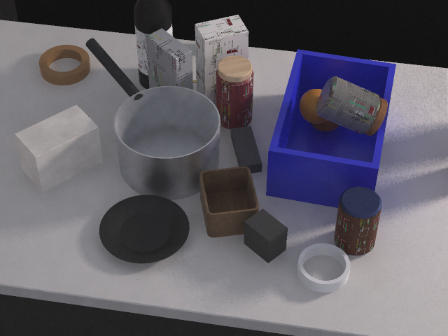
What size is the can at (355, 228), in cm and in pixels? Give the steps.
Actual size ≈ 12.5 cm
Opposite edges: (351, 255), (363, 187)
Size in pixels = √((363 - 351)² + (255 - 187)²) = 69 px
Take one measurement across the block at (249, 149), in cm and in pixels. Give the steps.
Actual size ≈ 4.5 cm
Opposite edges: (235, 153), (257, 147)
Size in pixels = √((257 - 235)² + (153 - 147)²) = 23 px
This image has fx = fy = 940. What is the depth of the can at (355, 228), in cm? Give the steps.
Depth = focal length · actual size / size in pixels = 940 · 12.5 / 69 = 170.3 cm
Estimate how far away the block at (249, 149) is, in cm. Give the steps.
Depth = focal length · actual size / size in pixels = 940 · 4.5 / 23 = 183.9 cm
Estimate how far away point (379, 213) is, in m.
1.633
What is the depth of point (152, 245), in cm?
170.6
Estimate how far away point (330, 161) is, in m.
1.694
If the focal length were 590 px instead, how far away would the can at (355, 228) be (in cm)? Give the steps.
Depth = focal length · actual size / size in pixels = 590 · 12.5 / 69 = 106.9 cm
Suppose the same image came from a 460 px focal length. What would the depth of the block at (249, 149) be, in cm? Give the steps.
Depth = focal length · actual size / size in pixels = 460 · 4.5 / 23 = 90.0 cm
